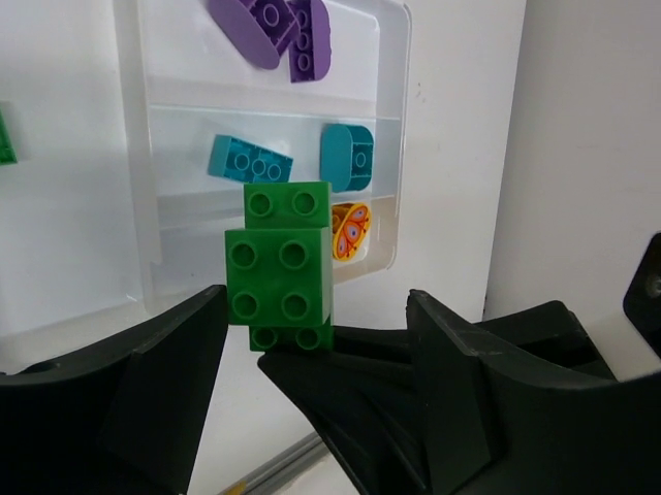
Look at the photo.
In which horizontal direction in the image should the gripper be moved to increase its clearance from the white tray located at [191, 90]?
right
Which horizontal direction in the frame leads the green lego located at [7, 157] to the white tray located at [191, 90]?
right
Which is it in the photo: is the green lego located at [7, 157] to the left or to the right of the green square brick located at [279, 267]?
left
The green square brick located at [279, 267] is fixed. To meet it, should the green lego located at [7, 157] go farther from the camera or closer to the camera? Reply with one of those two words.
closer
